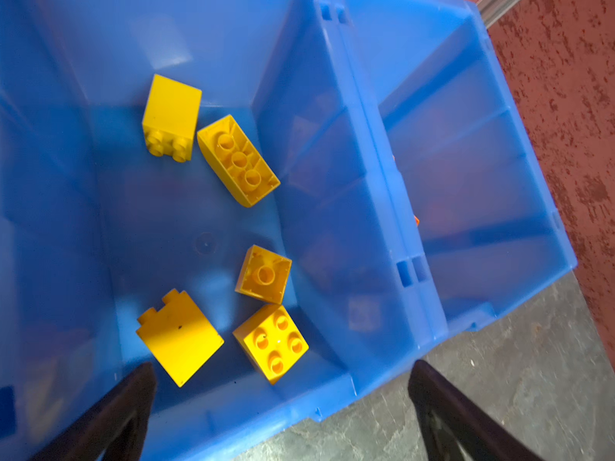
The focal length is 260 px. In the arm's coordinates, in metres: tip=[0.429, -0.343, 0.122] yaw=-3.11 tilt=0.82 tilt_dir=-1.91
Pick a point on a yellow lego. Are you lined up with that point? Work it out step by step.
Yellow lego: pixel (178, 333)
Where the gripper would land if lowered straight down: (227, 345)
Offset right in the picture ≈ -0.035 m
Offset up in the picture ≈ 0.011 m
Picture right, in the arm's axes = (cos(yaw), sin(yaw)) = (cos(-3.11), sin(-3.11)) = (-1.000, -0.032)
Picture up, in the arm's axes = (-sin(yaw), cos(yaw)) = (0.032, -1.000)
Move = offset right × picture right + offset up × picture up = -0.035 × (-1.000, -0.032) + 0.011 × (0.032, -1.000) = (0.035, -0.010) m
Goal = tip + move = (0.429, -0.343) + (0.035, -0.010) = (0.464, -0.353) m
Distance to move = √(0.035² + (-0.010)²) = 0.036 m
Lined up (within 0.02 m)? 0.036 ≥ 0.02, so no
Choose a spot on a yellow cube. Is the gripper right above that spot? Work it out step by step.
Yellow cube: pixel (173, 103)
Where the gripper would land if lowered straight down: (227, 345)
Offset right in the picture ≈ -0.051 m
Offset up in the picture ≈ 0.151 m
Picture right, in the arm's axes = (cos(yaw), sin(yaw)) = (cos(-3.11), sin(-3.11)) = (-1.000, -0.032)
Picture up, in the arm's axes = (-sin(yaw), cos(yaw)) = (0.032, -1.000)
Move = offset right × picture right + offset up × picture up = -0.051 × (-1.000, -0.032) + 0.151 × (0.032, -1.000) = (0.056, -0.149) m
Goal = tip + move = (0.429, -0.343) + (0.056, -0.149) = (0.485, -0.492) m
Distance to move = √(0.056² + (-0.149)²) = 0.159 m
Lined up (within 0.02 m)? 0.159 ≥ 0.02, so no
